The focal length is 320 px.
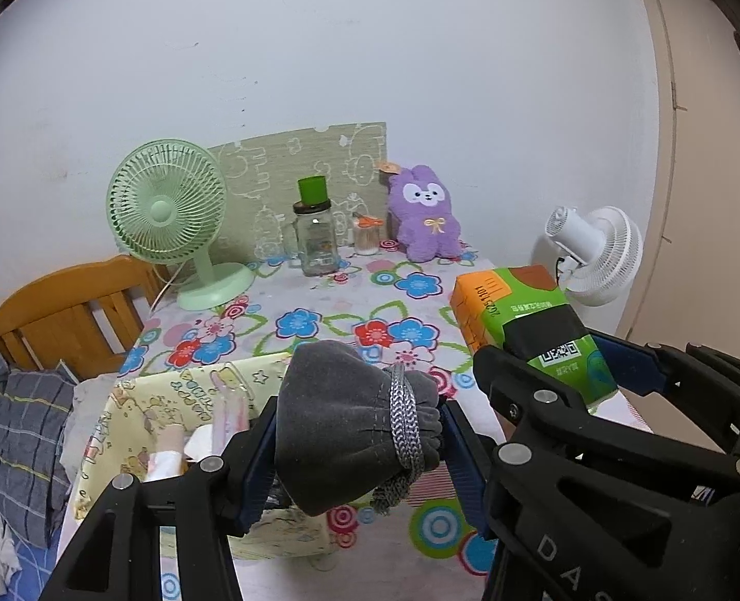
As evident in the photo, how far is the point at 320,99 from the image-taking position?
56.7cm

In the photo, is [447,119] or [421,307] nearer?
[421,307]

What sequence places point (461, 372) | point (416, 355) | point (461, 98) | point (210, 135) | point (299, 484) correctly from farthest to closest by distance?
point (461, 98) → point (210, 135) → point (416, 355) → point (461, 372) → point (299, 484)

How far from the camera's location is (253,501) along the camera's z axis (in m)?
0.07

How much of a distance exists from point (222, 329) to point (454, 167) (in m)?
0.62

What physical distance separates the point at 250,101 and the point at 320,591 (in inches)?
30.26

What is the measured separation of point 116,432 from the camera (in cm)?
20.8

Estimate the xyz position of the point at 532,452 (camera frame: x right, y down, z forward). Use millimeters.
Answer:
(35, 32, 55)

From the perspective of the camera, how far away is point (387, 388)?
3.77 inches

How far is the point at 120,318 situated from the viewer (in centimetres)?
65.3

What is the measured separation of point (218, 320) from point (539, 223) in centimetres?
86.5

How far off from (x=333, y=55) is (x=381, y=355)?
23.78 inches

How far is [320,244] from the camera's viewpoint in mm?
579

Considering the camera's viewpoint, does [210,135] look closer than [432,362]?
No

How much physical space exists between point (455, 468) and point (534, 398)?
0.03 metres

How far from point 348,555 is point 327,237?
510 mm

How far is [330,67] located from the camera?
532 mm

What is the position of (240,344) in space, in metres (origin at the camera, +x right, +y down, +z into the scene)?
(-0.194, 0.064, 0.446)

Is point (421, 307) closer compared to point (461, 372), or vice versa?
point (461, 372)

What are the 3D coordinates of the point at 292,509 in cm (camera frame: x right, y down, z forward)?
(-4.3, 11.8, 14.8)

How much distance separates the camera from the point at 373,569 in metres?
0.18

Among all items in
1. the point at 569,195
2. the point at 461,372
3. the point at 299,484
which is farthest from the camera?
the point at 569,195

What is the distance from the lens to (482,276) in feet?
0.43
